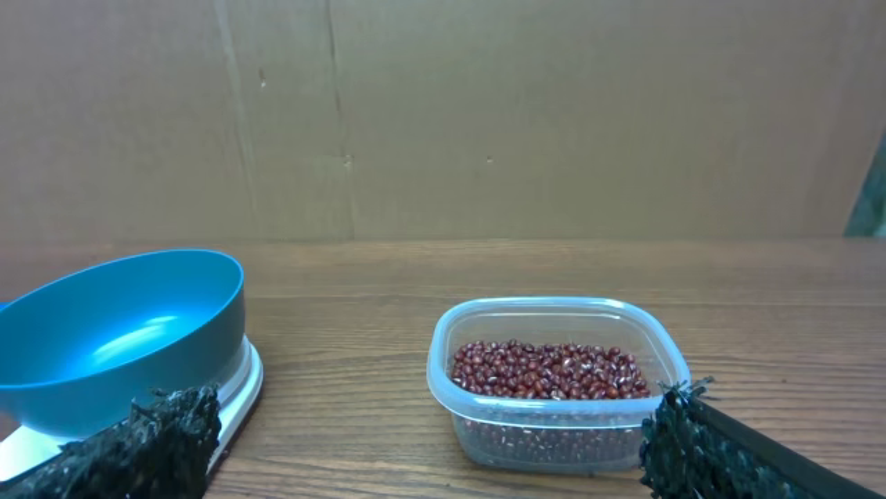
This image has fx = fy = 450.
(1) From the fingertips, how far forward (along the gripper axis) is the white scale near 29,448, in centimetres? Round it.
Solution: ~14 centimetres
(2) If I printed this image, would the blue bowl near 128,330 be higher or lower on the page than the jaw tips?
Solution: Higher
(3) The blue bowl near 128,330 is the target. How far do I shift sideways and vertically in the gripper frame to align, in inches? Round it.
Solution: 10 inches left, then 6 inches down
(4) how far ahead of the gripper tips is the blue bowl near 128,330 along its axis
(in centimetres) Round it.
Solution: ~24 centimetres
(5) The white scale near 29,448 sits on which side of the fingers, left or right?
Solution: Left
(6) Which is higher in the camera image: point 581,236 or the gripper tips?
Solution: Point 581,236
